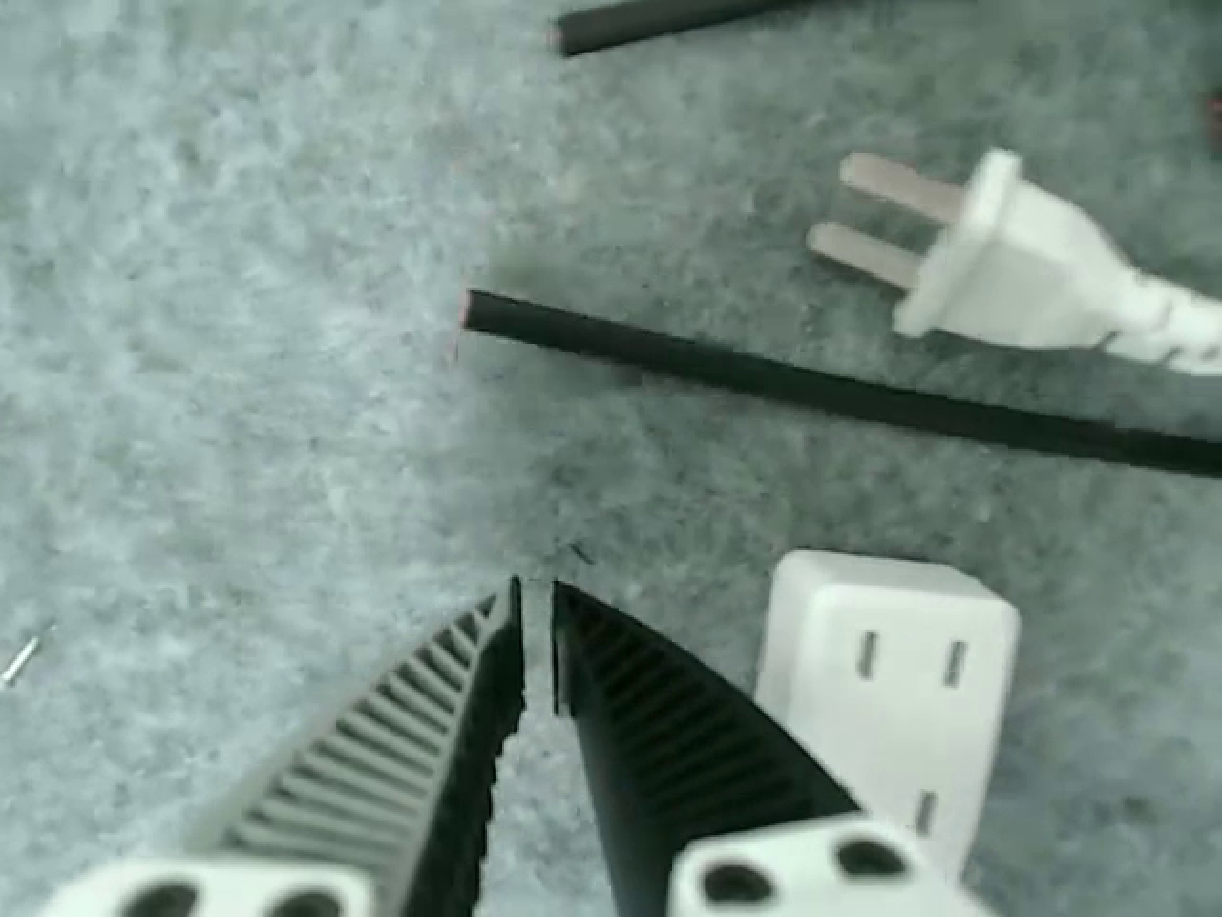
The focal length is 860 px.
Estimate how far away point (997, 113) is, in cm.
12.0
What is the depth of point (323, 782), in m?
0.084
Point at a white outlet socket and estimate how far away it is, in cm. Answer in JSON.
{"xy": [888, 654], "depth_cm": 11.4}
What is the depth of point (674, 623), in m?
0.134
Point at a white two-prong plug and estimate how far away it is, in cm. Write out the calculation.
Location: (1020, 272)
Edges: (1010, 345), (1031, 184)
Apparent size = √((1031 - 1010)² + (345 - 184)²) = 162 px
Real size ≈ 2.0 cm
Distance from the camera = focal length · real size / apparent size = 860 · 2.0 / 162 = 10.6 cm
